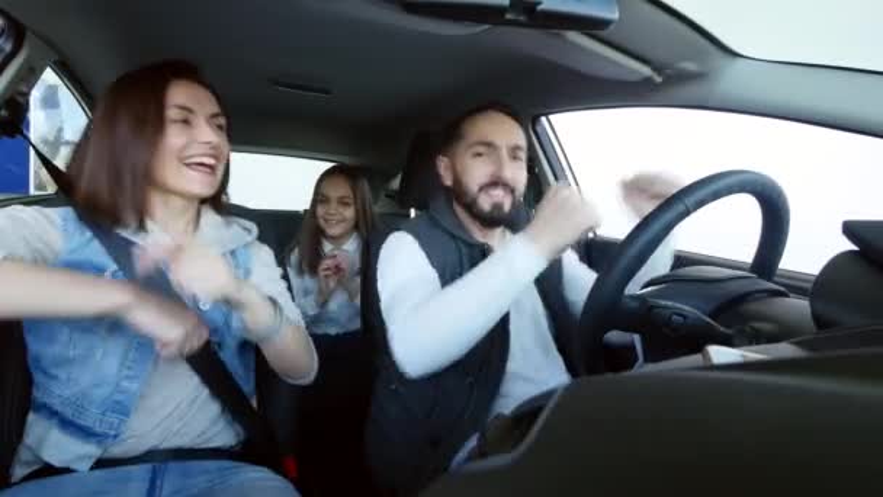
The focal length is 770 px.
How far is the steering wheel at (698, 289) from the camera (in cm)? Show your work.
Opposite edges: (588, 296), (788, 295)
Physical span ~ 29.2 cm
Span in pixels = sqrt((788 - 588)**2 + (296 - 295)**2) = 200 px
Distance = focal length * physical span / span in pixels = 770 * 29.2 / 200 = 112.4 cm
